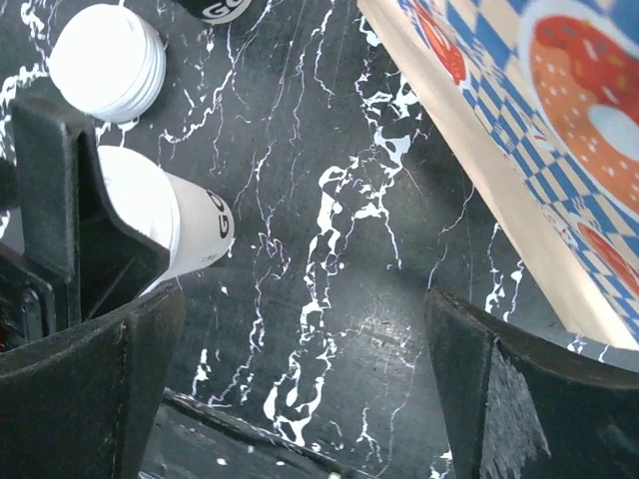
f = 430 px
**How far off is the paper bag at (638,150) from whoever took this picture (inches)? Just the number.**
2.9

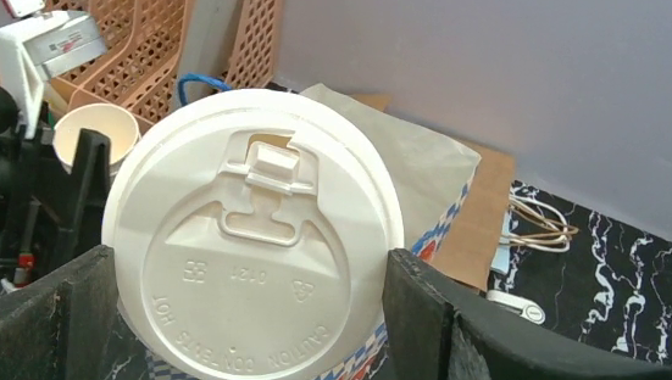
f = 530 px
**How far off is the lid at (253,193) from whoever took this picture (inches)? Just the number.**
5.4

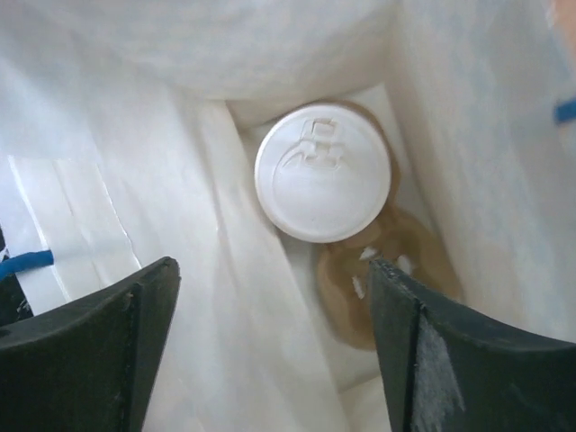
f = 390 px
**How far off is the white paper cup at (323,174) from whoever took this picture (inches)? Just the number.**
10.0

